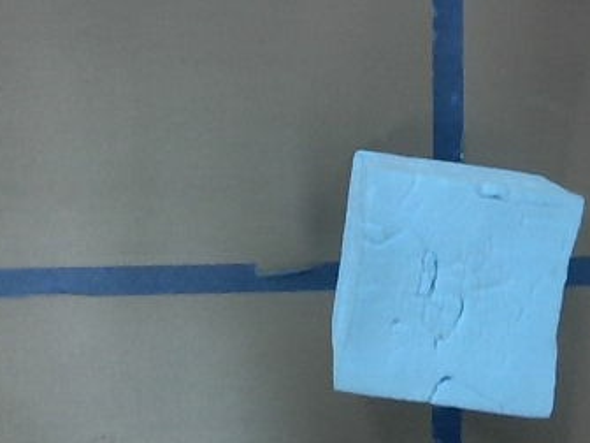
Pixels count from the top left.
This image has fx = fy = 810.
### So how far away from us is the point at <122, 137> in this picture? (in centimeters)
27 cm or so.

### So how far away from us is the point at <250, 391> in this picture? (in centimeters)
28 cm or so.

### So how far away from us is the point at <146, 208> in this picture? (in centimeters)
27 cm or so.

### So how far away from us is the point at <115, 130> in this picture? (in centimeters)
27 cm or so.

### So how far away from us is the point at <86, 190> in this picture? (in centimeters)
27 cm or so.

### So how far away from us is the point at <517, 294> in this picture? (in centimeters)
21 cm or so.

